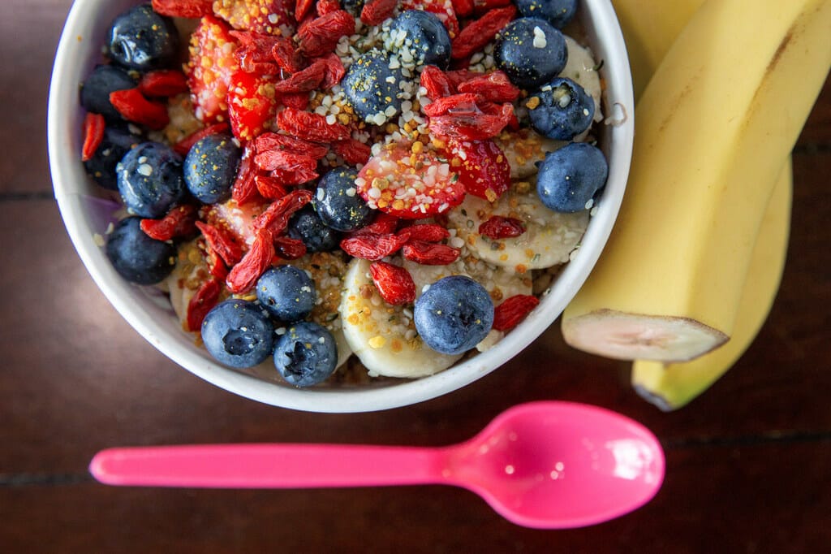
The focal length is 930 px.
Tell me how far into the scene the spoon handle seen at <267, 465> sits, measured from the camera.
Answer:
0.227 m.
the blueberry seen at <454, 314> how wide
Answer:
0.015 m.
width of the spoon handle seen at <267, 465>?
Answer:
0.010 m.
